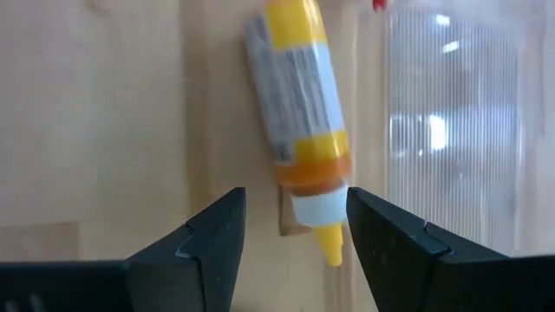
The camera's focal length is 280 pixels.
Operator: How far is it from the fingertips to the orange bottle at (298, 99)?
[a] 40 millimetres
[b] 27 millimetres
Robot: a
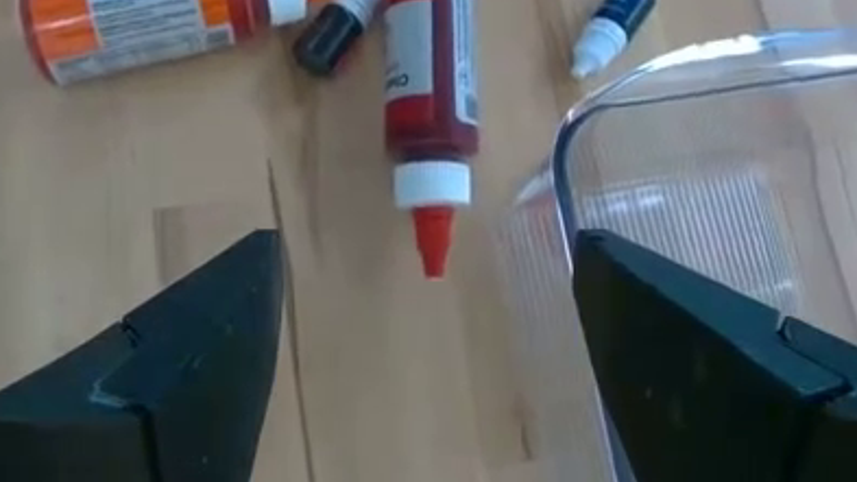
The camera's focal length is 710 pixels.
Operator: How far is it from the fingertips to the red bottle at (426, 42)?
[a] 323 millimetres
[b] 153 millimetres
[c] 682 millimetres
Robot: b
